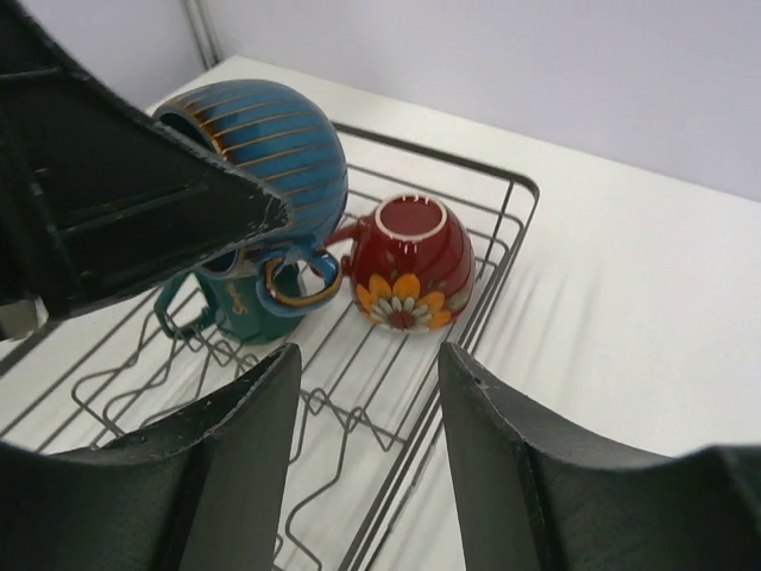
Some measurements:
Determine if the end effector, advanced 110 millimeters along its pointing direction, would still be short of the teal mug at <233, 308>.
Yes.
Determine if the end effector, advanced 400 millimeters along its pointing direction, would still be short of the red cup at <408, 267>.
No.
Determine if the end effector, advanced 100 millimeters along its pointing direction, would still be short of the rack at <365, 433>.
No.
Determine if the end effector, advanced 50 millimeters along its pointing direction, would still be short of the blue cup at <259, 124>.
Yes.
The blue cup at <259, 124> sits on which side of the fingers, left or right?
left
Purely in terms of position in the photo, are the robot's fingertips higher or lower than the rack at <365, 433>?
Higher.
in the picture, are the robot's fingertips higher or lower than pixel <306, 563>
Higher.
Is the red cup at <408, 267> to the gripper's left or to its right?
right
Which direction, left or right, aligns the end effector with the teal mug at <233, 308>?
left
